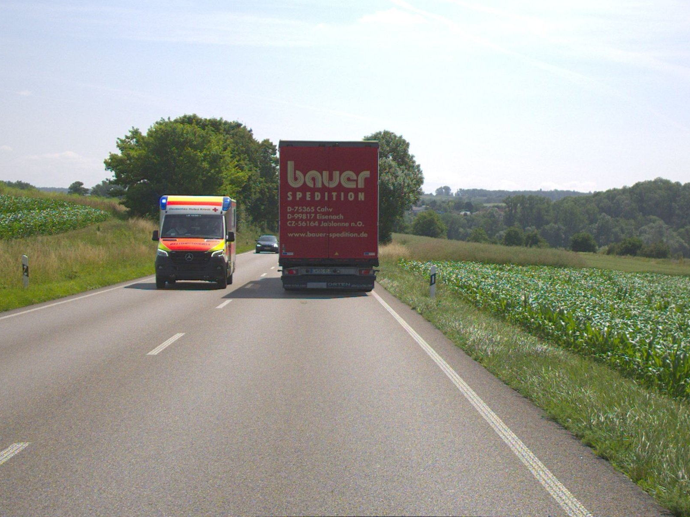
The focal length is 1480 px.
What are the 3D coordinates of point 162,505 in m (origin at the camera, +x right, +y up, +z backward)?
(-1.04, -1.40, -8.44)

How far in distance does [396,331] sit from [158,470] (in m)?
14.1

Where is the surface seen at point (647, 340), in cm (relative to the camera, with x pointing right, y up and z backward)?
(525, -141, -2560)

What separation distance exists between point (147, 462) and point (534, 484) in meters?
2.60

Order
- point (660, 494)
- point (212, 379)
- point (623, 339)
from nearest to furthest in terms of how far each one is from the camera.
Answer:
point (660, 494) → point (212, 379) → point (623, 339)

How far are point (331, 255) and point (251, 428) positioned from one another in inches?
1002

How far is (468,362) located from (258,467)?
843cm

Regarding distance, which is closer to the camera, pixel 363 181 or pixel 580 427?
pixel 580 427

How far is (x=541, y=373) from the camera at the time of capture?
48.8ft

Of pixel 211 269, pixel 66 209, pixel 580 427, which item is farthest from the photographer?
pixel 66 209

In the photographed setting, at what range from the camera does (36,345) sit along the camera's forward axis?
19804 mm

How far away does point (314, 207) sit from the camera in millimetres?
37068

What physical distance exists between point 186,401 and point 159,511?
17.1ft

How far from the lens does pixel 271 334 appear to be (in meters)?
22.4

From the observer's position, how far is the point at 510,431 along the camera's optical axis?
37.7ft

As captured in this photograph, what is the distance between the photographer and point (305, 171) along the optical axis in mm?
36940

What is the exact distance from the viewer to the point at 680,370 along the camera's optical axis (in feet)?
68.3

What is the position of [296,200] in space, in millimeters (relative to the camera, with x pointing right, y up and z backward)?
(-1201, 1437, -36825)

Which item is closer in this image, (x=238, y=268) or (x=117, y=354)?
(x=117, y=354)

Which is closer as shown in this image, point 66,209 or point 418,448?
point 418,448

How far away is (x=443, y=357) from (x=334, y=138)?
19161mm

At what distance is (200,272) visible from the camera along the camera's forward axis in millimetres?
41905

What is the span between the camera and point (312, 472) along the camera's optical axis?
9.47 metres
